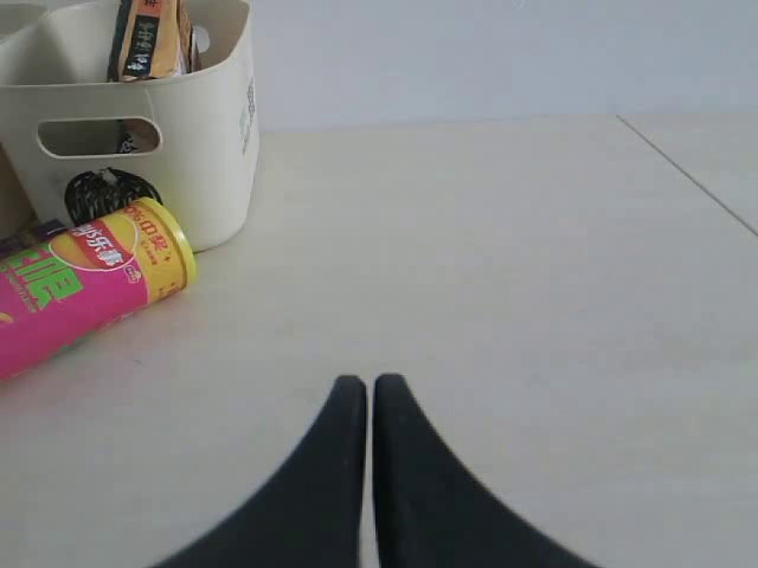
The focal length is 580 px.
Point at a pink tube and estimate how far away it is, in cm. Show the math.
Location: (83, 285)
Opposite edges: (57, 235), (102, 325)
Apparent size = sqrt((102 - 57)^2 + (325 - 235)^2) = 101 px
Real size: about 6.2 cm
Distance = focal length * real size / apparent size = 580 * 6.2 / 101 = 35.6 cm
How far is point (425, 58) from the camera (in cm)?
62.8
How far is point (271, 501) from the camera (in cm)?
7.2
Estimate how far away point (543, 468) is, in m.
0.30
